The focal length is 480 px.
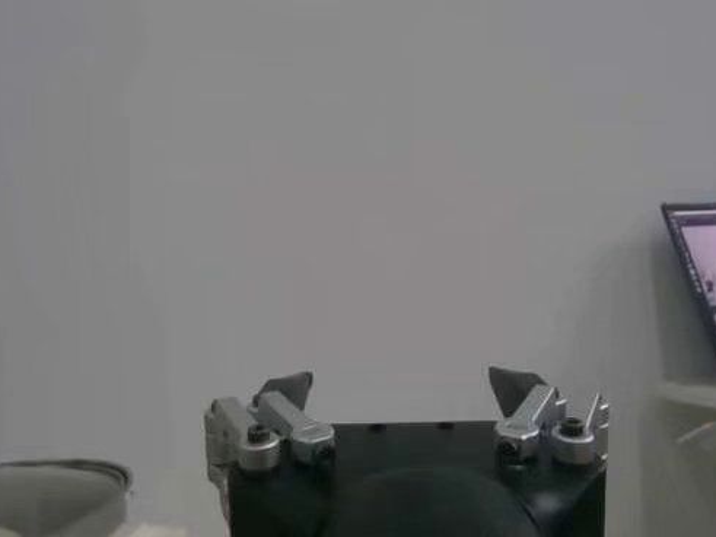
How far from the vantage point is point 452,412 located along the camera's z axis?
637mm

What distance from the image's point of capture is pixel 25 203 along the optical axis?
659 millimetres

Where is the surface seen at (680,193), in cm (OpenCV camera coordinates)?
(48.2, -11.2, 68.4)

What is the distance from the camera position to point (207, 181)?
2.176 feet

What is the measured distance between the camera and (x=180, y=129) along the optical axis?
66.9cm

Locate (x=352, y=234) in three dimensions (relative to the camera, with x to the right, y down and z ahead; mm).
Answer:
(-7, -46, 660)

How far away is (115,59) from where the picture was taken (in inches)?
26.59

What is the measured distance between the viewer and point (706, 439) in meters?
0.56

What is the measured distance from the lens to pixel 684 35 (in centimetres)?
70.7

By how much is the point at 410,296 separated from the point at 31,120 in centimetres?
55.8

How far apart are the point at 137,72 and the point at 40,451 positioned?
51.0cm

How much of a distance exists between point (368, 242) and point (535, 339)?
0.880 feet

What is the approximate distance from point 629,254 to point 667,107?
23.7 cm

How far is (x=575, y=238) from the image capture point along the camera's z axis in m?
0.67

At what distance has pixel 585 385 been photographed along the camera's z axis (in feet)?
2.12

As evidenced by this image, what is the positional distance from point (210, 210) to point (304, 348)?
0.22 metres

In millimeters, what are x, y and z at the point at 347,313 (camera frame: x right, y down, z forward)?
(-12, 60, 650)

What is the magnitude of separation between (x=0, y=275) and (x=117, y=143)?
0.23 meters
